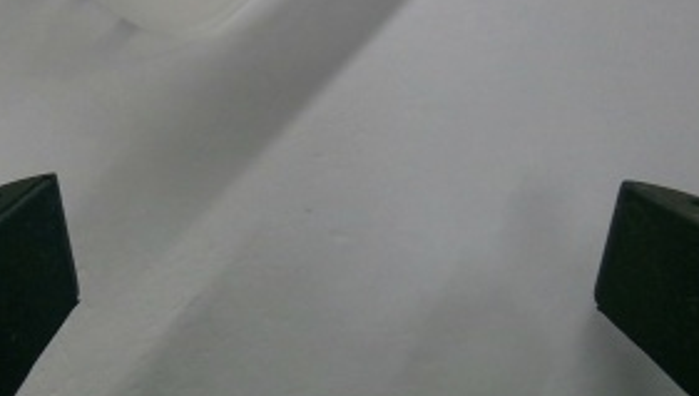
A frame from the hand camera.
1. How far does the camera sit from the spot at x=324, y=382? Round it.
About 11 centimetres from the camera.
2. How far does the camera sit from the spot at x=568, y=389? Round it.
About 11 centimetres from the camera.
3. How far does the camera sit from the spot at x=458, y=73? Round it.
About 14 centimetres from the camera.
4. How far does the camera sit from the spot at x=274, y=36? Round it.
About 15 centimetres from the camera.
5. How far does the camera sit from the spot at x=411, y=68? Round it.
About 14 centimetres from the camera.
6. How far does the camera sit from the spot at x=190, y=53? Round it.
About 15 centimetres from the camera.
